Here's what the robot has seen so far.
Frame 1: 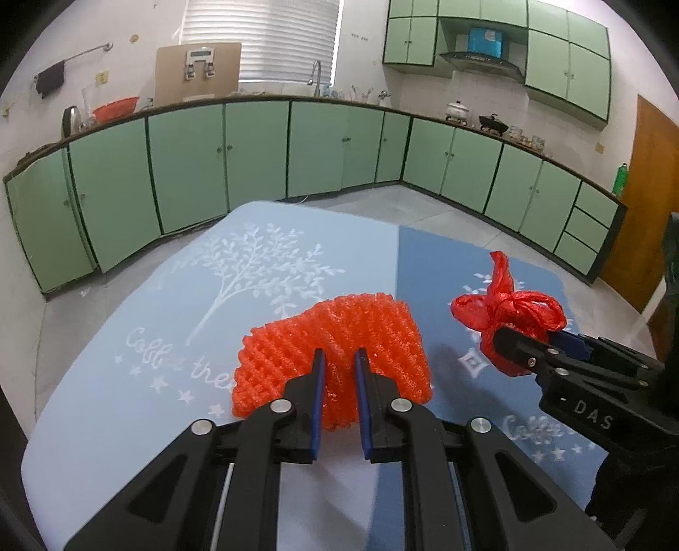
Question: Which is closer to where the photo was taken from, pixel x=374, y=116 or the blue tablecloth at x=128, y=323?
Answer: The blue tablecloth at x=128, y=323.

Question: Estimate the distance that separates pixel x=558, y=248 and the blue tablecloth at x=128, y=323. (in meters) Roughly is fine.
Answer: Roughly 2.4 metres.

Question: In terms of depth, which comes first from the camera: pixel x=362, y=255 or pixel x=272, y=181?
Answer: Pixel x=362, y=255.

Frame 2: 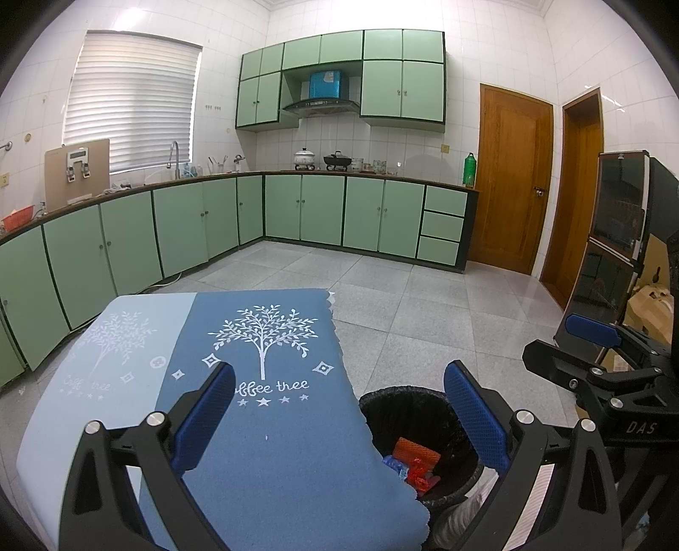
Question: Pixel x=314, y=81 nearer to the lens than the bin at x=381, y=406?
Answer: No.

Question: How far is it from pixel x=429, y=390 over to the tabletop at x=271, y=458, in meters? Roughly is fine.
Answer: Roughly 0.5 metres.

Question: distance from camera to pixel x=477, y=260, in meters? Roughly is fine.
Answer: Roughly 2.6 metres.

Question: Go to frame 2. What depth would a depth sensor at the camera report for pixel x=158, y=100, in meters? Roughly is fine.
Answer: Roughly 1.4 metres.

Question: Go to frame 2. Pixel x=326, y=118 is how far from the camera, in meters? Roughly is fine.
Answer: Roughly 2.5 metres.

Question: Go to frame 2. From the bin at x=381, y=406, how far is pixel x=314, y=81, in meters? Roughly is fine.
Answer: Roughly 2.9 metres.

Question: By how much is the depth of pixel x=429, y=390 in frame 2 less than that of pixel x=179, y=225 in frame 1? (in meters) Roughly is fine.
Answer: 0.6 metres.

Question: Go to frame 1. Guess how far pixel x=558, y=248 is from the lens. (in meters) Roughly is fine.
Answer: Roughly 1.5 metres.

